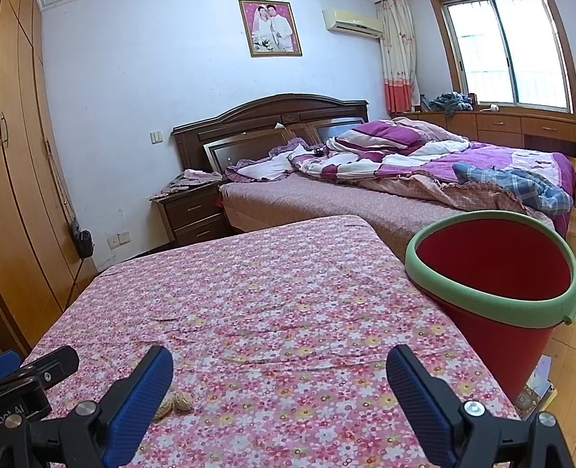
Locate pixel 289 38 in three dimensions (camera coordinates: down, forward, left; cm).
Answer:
(-195.1, 245.5, -3.5)

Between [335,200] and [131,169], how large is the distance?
1635 millimetres

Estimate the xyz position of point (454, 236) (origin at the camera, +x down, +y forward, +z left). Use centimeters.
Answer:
(-0.2, 40.9, -26.2)

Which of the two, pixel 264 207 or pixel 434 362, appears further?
pixel 264 207

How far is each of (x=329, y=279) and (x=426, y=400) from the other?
0.956 ft

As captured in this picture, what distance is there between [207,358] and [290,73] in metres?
2.843

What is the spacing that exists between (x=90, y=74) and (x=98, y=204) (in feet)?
3.440

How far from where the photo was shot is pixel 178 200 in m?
1.883

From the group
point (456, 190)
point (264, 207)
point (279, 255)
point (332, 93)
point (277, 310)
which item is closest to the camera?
point (277, 310)

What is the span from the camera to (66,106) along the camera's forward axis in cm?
157.8

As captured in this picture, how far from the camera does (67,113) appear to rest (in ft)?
5.224

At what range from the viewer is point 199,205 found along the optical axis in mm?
1969

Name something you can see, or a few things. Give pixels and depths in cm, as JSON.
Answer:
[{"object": "bedspread", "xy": [277, 299], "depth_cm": 33.8}, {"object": "shells", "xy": [177, 402], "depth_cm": 19.9}]

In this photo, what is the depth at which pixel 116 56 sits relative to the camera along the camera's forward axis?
1704mm

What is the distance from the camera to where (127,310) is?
0.380 m

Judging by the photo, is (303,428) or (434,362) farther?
(434,362)

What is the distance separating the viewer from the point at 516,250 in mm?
356

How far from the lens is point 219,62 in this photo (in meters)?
2.171
